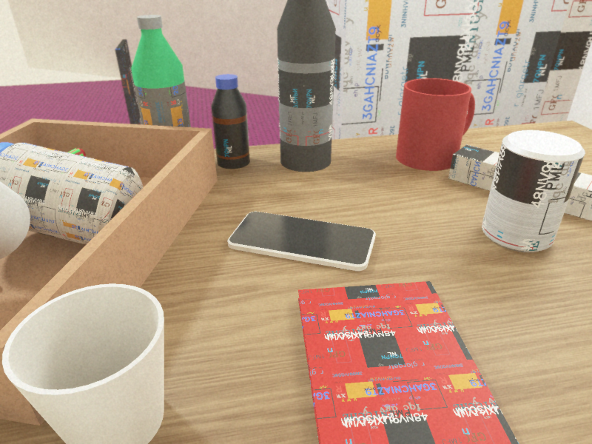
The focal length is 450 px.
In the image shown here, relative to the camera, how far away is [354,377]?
32.6cm

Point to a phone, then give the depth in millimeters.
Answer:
(304, 240), 482 millimeters

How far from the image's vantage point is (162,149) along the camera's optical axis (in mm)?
603

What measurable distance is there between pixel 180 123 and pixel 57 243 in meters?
0.23

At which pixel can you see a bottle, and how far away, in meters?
(230,123), 0.623 meters

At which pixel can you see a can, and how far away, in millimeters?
(530,189), 437 millimeters

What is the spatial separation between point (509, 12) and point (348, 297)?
1.24 m

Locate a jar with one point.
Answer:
(66,189)

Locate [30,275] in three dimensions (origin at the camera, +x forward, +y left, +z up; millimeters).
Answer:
(443, 260, -53)

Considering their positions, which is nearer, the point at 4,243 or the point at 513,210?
the point at 4,243

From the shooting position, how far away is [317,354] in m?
0.34

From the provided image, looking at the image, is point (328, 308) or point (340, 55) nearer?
point (328, 308)

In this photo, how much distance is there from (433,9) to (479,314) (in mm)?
1095

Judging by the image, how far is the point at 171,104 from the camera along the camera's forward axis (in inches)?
23.69

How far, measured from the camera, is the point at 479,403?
1.007 feet

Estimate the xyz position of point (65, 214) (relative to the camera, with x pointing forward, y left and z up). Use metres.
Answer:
(0.427, 0.218, 0.007)

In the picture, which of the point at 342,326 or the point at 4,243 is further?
the point at 4,243

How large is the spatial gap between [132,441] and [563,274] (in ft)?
1.34

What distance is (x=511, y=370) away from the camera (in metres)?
0.34

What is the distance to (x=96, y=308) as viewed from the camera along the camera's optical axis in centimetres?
30.5

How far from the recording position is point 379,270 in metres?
0.45
